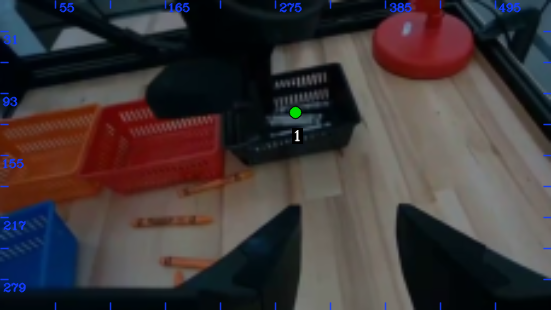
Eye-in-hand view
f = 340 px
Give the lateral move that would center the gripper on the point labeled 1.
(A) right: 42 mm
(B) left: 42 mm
B
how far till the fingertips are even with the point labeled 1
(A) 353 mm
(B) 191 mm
A
